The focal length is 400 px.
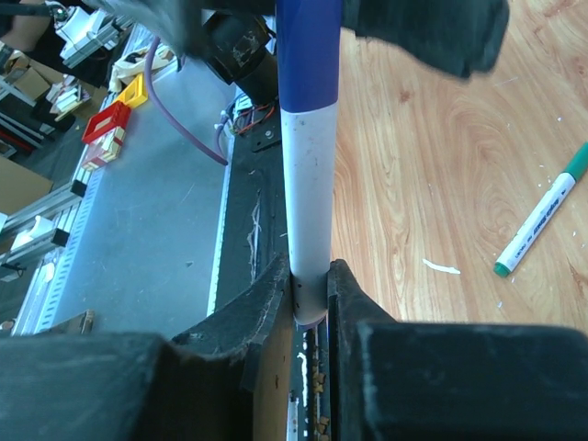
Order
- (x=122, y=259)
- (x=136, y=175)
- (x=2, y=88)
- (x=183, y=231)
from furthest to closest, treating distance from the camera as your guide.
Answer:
(x=2, y=88) > (x=136, y=175) > (x=122, y=259) > (x=183, y=231)

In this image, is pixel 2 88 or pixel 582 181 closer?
pixel 582 181

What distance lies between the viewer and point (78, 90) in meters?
3.077

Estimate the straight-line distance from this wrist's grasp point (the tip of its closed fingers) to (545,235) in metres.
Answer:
0.223

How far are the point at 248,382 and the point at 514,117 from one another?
366 millimetres

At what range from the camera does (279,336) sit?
0.093 m

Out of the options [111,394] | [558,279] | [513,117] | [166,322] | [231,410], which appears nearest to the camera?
[111,394]

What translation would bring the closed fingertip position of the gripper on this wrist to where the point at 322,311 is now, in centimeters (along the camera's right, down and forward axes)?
(0.2, 1.2, -2.3)

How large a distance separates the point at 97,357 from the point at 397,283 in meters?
0.320

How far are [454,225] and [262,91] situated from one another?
331mm

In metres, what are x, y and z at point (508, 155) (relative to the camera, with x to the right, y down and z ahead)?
(0.186, -0.056, 0.324)

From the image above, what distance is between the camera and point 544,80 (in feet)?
1.103

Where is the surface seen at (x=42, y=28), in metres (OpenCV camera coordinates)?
(-0.793, -0.612, 1.310)

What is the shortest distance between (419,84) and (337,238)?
19.5 cm

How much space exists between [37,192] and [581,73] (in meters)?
3.771

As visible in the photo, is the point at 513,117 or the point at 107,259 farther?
the point at 107,259

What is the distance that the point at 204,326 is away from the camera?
85 millimetres

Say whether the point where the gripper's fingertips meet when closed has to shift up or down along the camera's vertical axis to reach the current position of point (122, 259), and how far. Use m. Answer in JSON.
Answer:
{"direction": "down", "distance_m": 0.040}

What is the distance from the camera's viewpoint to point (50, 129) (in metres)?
4.076

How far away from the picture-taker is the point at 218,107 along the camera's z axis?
660 mm

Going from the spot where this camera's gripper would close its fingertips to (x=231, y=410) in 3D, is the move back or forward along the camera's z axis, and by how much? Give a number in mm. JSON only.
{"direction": "back", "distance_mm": 92}

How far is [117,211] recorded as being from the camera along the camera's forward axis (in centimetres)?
68.6

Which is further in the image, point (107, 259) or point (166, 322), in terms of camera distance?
point (107, 259)

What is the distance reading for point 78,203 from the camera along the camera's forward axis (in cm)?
79.2

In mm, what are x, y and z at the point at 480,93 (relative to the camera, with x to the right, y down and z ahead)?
(184, -125, 370)

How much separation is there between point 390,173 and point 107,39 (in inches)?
48.77

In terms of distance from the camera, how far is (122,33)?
1.292 m
